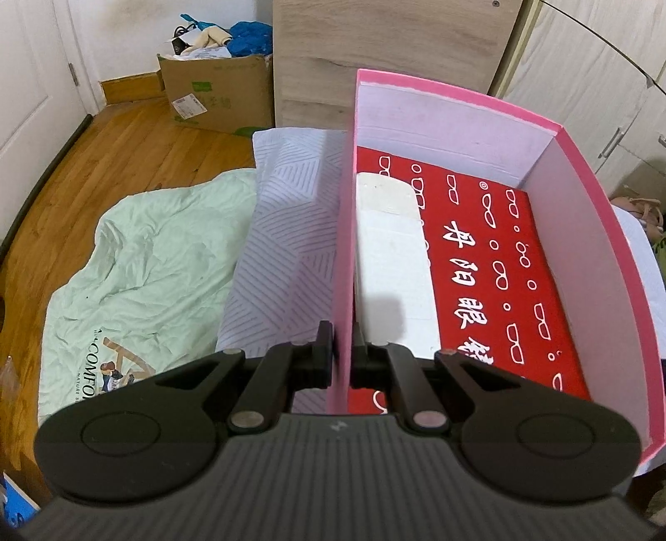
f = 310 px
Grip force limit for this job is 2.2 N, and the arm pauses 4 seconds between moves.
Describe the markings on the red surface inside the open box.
It has white Chinese characters along with white outlines of glasses and small circles.

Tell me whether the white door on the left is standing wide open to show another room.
No, it isn't.

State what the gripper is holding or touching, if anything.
The gripper's fingers are closed on the pink-edged wall of the open box.

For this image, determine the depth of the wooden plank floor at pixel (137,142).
82.2 centimetres

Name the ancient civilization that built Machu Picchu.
The Inca

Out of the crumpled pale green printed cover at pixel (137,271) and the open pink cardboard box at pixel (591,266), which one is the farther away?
The crumpled pale green printed cover

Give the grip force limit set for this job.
2.2 N

